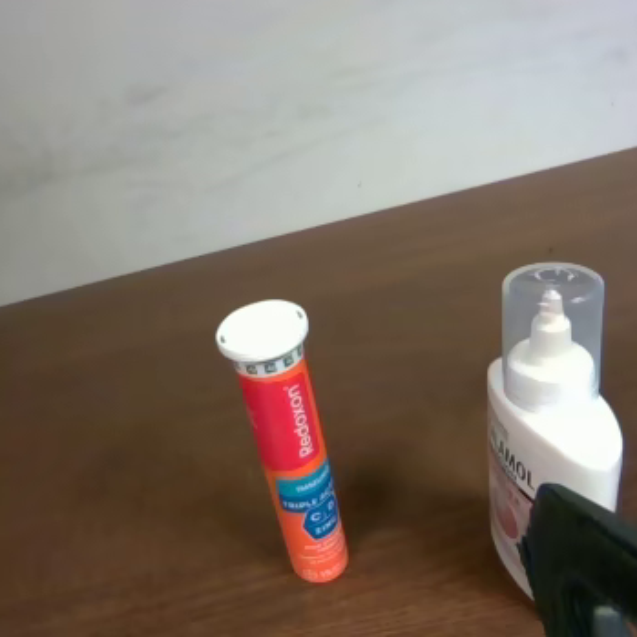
Query: In a mirrored, selfie-style preview of this shot, which way from the orange tube is the white bottle at pixel (555, 435): right or left?
Result: left
Query: To make the centring error on the white bottle at pixel (555, 435) worse, should the camera be rotated left or right?
Result: left
